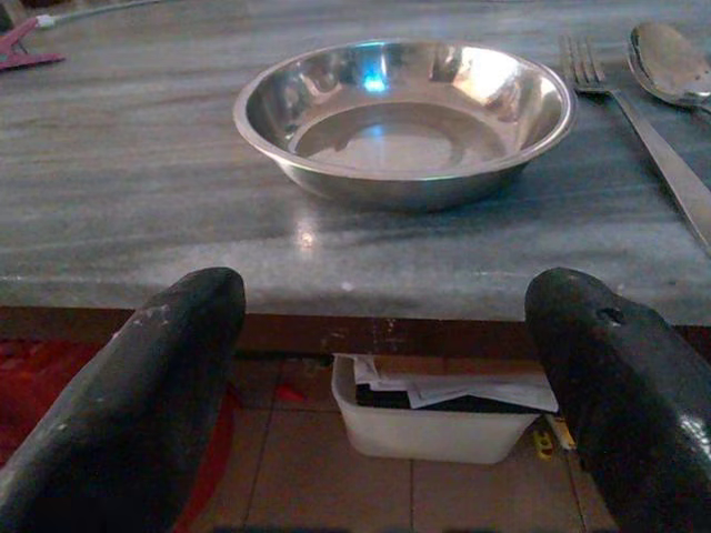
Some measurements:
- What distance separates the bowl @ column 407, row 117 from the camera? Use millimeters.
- 235 millimeters
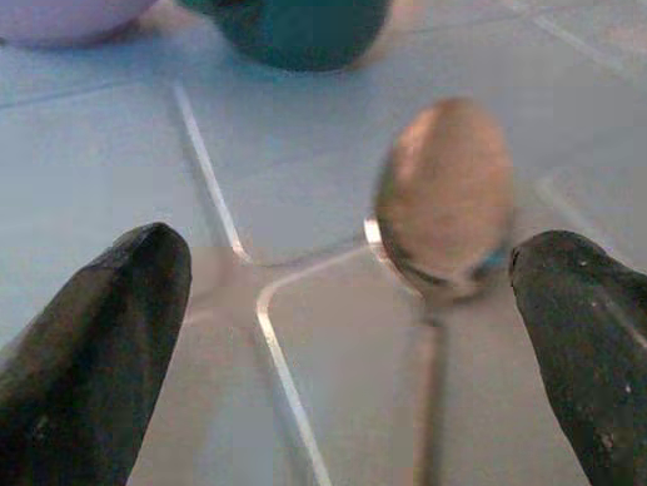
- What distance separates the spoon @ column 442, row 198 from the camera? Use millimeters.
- 147 millimeters
